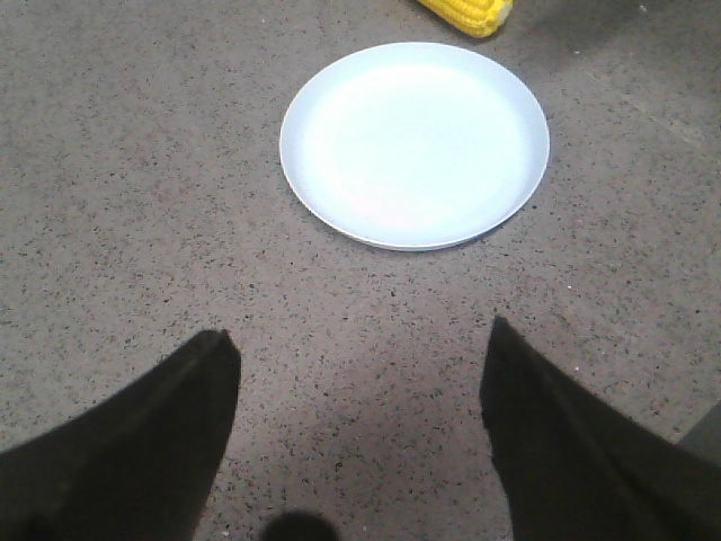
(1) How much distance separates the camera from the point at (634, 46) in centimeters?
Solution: 43.5 cm.
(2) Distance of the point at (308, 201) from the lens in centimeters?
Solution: 35.9 cm.
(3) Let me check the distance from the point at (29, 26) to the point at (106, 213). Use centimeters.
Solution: 24.5 cm.
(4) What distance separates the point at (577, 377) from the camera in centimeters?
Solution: 30.6 cm.
